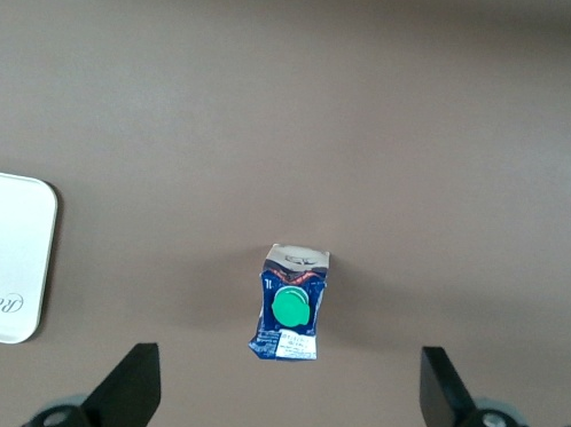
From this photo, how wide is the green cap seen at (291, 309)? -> about 33 millimeters
